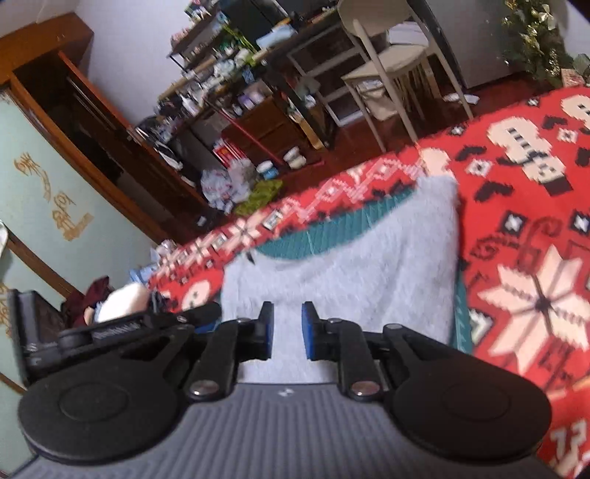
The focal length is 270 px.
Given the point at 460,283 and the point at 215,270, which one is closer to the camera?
the point at 460,283

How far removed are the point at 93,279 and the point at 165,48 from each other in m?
1.875

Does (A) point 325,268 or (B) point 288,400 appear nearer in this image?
(B) point 288,400

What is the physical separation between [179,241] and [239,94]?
1.308m

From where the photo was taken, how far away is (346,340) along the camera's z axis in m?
0.081

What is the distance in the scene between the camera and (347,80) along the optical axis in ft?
3.324

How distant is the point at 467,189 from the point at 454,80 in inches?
39.58

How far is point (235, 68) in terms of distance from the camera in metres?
1.505

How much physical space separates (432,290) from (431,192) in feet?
0.312

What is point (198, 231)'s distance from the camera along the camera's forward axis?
211.7 centimetres

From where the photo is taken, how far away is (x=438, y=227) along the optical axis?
0.598ft

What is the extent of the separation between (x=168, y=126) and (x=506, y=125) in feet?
7.714

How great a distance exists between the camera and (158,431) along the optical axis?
0.038 meters

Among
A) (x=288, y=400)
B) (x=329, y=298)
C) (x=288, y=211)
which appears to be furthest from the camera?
(x=288, y=211)

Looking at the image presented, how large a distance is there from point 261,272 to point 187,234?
82.67 inches

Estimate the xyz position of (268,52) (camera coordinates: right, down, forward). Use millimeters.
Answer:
(-89, -1044, 1253)

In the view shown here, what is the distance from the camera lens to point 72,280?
1.333m

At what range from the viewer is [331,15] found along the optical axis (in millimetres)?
1059

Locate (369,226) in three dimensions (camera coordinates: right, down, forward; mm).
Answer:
(88, -16, 276)

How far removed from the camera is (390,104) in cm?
141.0

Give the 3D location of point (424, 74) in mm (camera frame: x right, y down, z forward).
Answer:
(796, -949, 1188)

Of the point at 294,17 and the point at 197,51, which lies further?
the point at 197,51

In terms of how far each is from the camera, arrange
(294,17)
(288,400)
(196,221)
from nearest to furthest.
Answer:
1. (288,400)
2. (294,17)
3. (196,221)
